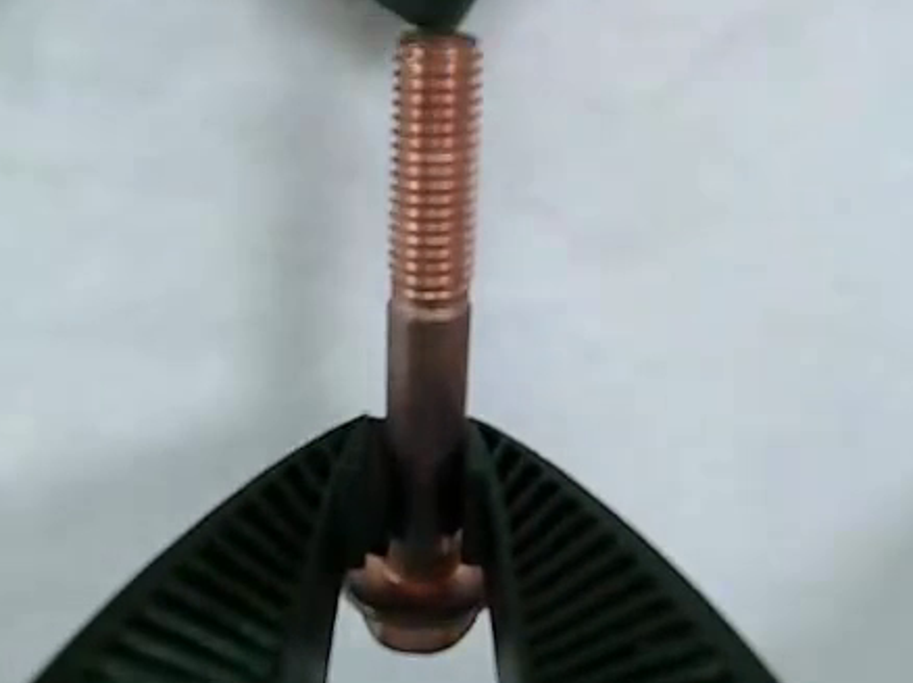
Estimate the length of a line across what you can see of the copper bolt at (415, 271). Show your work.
Real size ~ 8.0 cm
Endpoints: (415, 34), (415, 650)
Size in pixels = 650 - 34 = 616 px
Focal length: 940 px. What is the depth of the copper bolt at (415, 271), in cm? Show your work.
Depth = focal length * real size / size in pixels = 940 * 8.0 / 616 = 12.2 cm
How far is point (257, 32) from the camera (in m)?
0.119
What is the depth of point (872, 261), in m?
0.152
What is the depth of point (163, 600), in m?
0.096
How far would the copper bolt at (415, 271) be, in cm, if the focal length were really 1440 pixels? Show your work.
Depth = focal length * real size / size in pixels = 1440 * 8.0 / 616 = 18.7 cm
